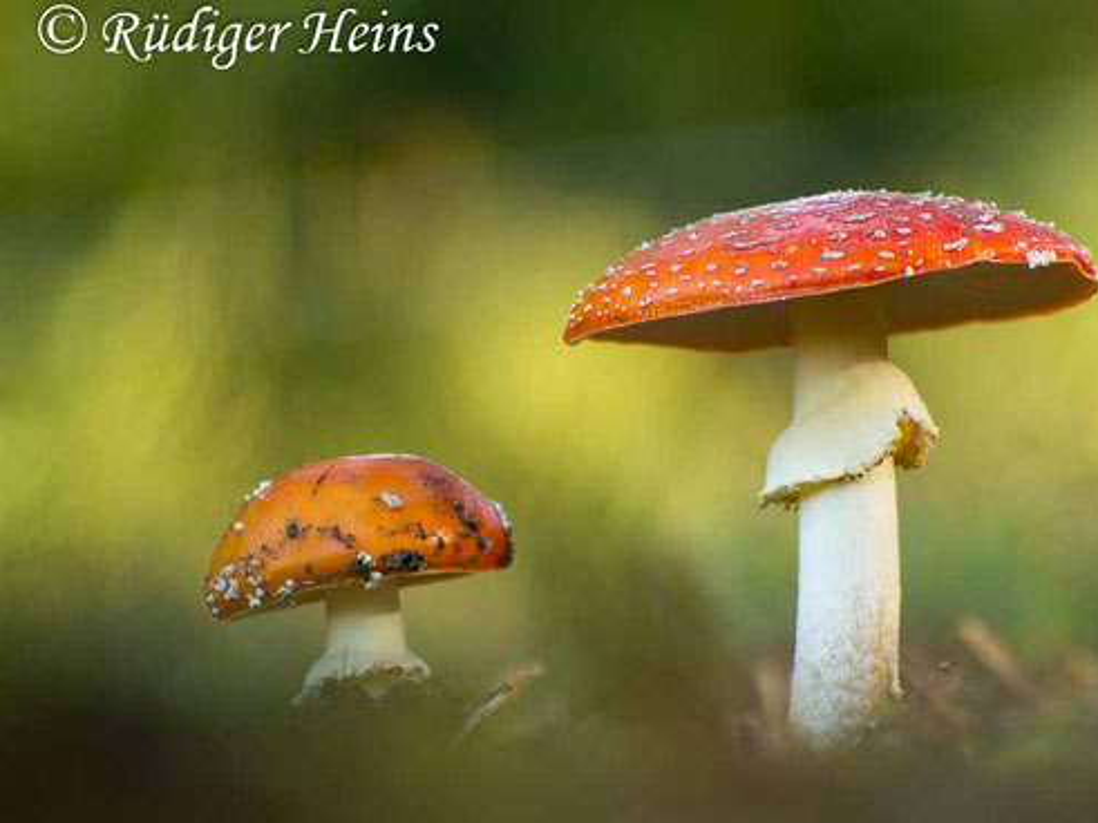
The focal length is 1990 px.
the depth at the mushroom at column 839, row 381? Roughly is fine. around 0.49 m
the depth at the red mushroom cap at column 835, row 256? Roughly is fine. around 0.43 m
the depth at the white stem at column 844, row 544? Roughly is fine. around 0.49 m
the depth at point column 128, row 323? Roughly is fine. around 0.48 m
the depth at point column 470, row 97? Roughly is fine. around 0.53 m
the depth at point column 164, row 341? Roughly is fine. around 0.48 m
